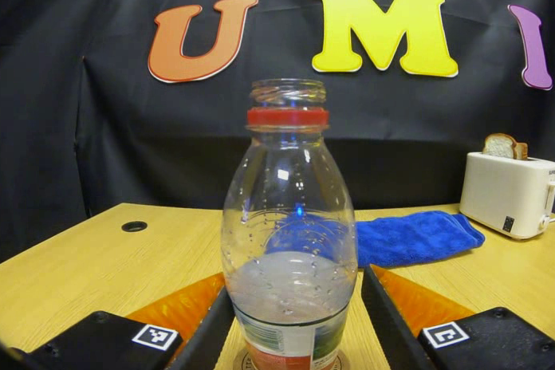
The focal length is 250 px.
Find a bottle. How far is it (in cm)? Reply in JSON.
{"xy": [287, 210], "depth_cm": 8.5}
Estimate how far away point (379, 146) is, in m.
0.48
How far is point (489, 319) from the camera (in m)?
0.06
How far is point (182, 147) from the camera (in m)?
0.52
